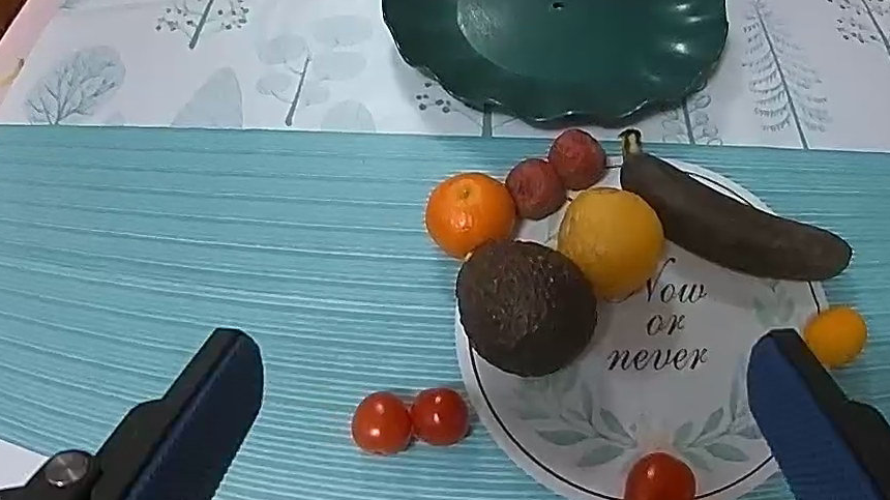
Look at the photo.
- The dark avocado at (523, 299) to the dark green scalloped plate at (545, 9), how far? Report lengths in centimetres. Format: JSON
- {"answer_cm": 24.6}
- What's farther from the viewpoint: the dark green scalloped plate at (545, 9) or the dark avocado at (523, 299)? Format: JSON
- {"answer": "dark green scalloped plate"}
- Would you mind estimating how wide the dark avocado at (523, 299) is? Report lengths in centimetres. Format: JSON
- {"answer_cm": 6.1}
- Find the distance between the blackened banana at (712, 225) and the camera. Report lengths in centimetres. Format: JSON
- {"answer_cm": 31.8}
